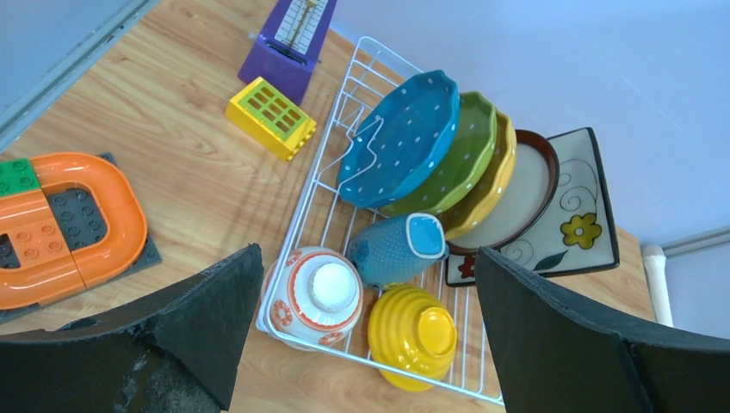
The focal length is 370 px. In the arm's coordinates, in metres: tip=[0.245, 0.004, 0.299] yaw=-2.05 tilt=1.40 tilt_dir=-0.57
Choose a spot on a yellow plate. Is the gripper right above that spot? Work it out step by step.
Yellow plate: pixel (470, 211)
Spot straight below the gripper: (228, 344)
Error right in the picture ≈ 0.212 m
Error up in the picture ≈ 0.143 m
Picture right, in the arm's axes = (cos(yaw), sin(yaw)) = (cos(-2.05), sin(-2.05)) = (-0.461, -0.887)
Picture up, in the arm's axes = (-sin(yaw), cos(yaw)) = (0.887, -0.461)
Move = error right × picture right + error up × picture up = 0.212 × (-0.461, -0.887) + 0.143 × (0.887, -0.461) = (0.029, -0.254) m
Goal = tip + move = (0.245, 0.004) + (0.029, -0.254) = (0.274, -0.250) m
Length of the move = √(0.029² + (-0.254)²) = 0.256 m
Lined up (within 0.02 m)? 0.256 ≥ 0.02, so no
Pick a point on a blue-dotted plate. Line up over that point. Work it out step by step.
Blue-dotted plate: pixel (393, 157)
Spot straight below the gripper: (228, 344)
Error right in the picture ≈ 0.135 m
Error up in the picture ≈ 0.215 m
Picture right, in the arm's axes = (cos(yaw), sin(yaw)) = (cos(-2.05), sin(-2.05)) = (-0.461, -0.887)
Picture up, in the arm's axes = (-sin(yaw), cos(yaw)) = (0.887, -0.461)
Move = error right × picture right + error up × picture up = 0.135 × (-0.461, -0.887) + 0.215 × (0.887, -0.461) = (0.128, -0.219) m
Goal = tip + move = (0.245, 0.004) + (0.128, -0.219) = (0.373, -0.215) m
Length of the move = √(0.128² + (-0.219)²) = 0.254 m
Lined up already (within 0.02 m)? 0.254 ≥ 0.02, so no
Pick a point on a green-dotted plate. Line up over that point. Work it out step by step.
Green-dotted plate: pixel (454, 176)
Spot straight below the gripper: (228, 344)
Error right in the picture ≈ 0.187 m
Error up in the picture ≈ 0.176 m
Picture right, in the arm's axes = (cos(yaw), sin(yaw)) = (cos(-2.05), sin(-2.05)) = (-0.461, -0.887)
Picture up, in the arm's axes = (-sin(yaw), cos(yaw)) = (0.887, -0.461)
Move = error right × picture right + error up × picture up = 0.187 × (-0.461, -0.887) + 0.176 × (0.887, -0.461) = (0.070, -0.247) m
Goal = tip + move = (0.245, 0.004) + (0.070, -0.247) = (0.315, -0.243) m
Length of the move = √(0.070² + (-0.247)²) = 0.257 m
Lined up already (within 0.02 m)? 0.257 ≥ 0.02, so no
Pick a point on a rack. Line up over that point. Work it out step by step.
Rack: pixel (328, 219)
Spot straight below the gripper: (228, 344)
Error right in the picture ≈ 0.092 m
Error up in the picture ≈ 0.156 m
Picture right, in the arm's axes = (cos(yaw), sin(yaw)) = (cos(-2.05), sin(-2.05)) = (-0.461, -0.887)
Picture up, in the arm's axes = (-sin(yaw), cos(yaw)) = (0.887, -0.461)
Move = error right × picture right + error up × picture up = 0.092 × (-0.461, -0.887) + 0.156 × (0.887, -0.461) = (0.096, -0.154) m
Goal = tip + move = (0.245, 0.004) + (0.096, -0.154) = (0.341, -0.150) m
Length of the move = √(0.096² + (-0.154)²) = 0.181 m
Lined up already (within 0.02 m)? 0.181 ≥ 0.02, so no
